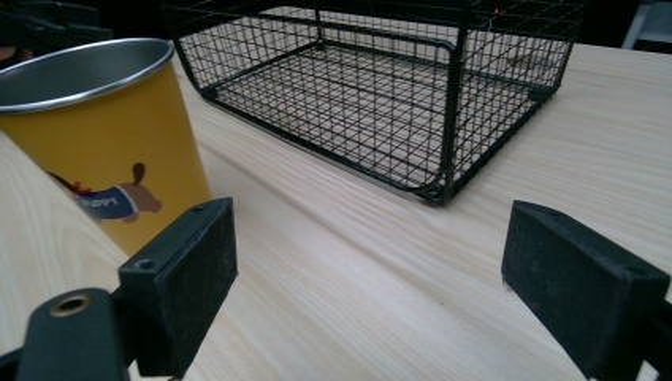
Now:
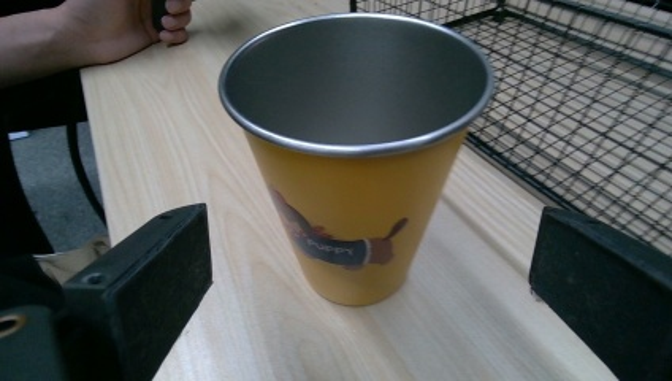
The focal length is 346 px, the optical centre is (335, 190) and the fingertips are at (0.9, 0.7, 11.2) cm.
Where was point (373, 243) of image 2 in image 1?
[126, 189]
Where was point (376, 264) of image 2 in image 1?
[148, 211]
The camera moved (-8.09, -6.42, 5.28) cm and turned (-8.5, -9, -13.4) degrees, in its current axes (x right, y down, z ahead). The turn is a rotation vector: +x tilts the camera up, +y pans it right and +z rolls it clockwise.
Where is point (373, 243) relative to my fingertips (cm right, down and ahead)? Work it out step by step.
Match in image 1: (126, 189)
Lens distortion: small
Without the rotation = (126, 189) rotated by (8.5, 9, 13.4) degrees = (202, 100)
Shift in x = 202 - 373 = -171 px
Pixels from centre = 202 - 335 = -133 px
Depth = (focal length * move right - pixels from centre * move ahead) / shift = (346 * (-8.09) - (-133) * 5.28) / (-171) = (-2799.14 - (-702.24)) / (-171) = -2096.9 / (-171) = 12.3 cm
Right of the camera = (x - centre x) * depth / focal length = (373 - 335) * 12.3 / 346 = 1.4 cm
Down from the camera = (y - centre y) * depth / focal length = (243 - 190) * 12.3 / 346 = 1.9 cm
Offset = (right, down, depth) - fingertips = (1.4, 1.9, 12.3) - (0.9, 0.7, 11.2) = (0.5, 1.2, 1.1) cm
Between the fingers? maybe
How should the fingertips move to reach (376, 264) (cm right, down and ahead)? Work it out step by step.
Match in image 1: (148, 211)
Lens distortion: small
Without the rotation = (148, 211) rotated by (8.5, 9, 13.4) degrees = (217, 125)
Shift in x = 217 - 376 = -159 px
Pixels from centre = 217 - 335 = -118 px
Depth = (focal length * move right - pixels from centre * move ahead) / shift = (346 * (-8.09) - (-118) * 5.28) / (-159) = (-2799.14 - (-623.04)) / (-159) = -2176.1 / (-159) = 13.7 cm
Right of the camera = (x - centre x) * depth / focal length = (376 - 335) * 13.7 / 346 = 1.6 cm
Down from the camera = (y - centre y) * depth / focal length = (264 - 190) * 13.7 / 346 = 2.9 cm
Offset = (right, down, depth) - fingertips = (1.6, 2.9, 13.7) - (0.9, 0.7, 11.2) = (0.7, 2.2, 2.5) cm
Between the fingers? no
